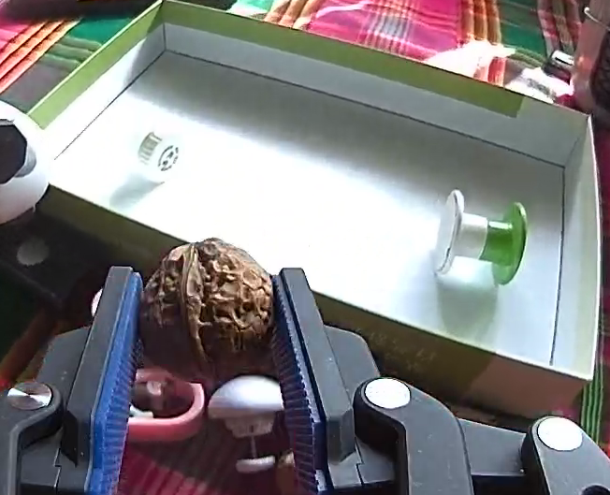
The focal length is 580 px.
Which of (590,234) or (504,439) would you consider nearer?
(504,439)

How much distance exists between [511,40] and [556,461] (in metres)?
0.361

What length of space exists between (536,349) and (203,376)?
15.5 centimetres

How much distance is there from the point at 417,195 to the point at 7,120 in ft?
0.593

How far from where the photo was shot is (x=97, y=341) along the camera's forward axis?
0.092 m

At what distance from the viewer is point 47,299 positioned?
0.613 ft

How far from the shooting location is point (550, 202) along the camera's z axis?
0.878 feet

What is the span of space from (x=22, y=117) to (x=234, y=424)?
11.6 cm

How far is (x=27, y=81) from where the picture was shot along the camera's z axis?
290mm

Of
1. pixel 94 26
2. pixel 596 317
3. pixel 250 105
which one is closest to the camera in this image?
pixel 596 317

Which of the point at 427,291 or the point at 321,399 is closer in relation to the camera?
the point at 321,399

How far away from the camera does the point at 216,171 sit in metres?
0.259

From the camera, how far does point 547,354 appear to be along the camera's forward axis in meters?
0.216

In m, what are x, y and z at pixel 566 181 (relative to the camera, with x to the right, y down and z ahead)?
(0.135, -0.028, 0.273)

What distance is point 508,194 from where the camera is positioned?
10.58 inches

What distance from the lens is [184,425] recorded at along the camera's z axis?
0.172 metres

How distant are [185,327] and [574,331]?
159 mm

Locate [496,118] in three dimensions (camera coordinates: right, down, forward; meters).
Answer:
(0.099, -0.061, 0.277)

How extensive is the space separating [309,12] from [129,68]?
0.445ft

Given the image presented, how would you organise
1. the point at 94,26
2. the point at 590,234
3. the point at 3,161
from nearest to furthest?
the point at 3,161 < the point at 590,234 < the point at 94,26

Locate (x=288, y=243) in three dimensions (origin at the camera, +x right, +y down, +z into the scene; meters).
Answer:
(-0.007, -0.002, 0.238)

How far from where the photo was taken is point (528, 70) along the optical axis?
34.3 cm

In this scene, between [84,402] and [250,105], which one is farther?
[250,105]
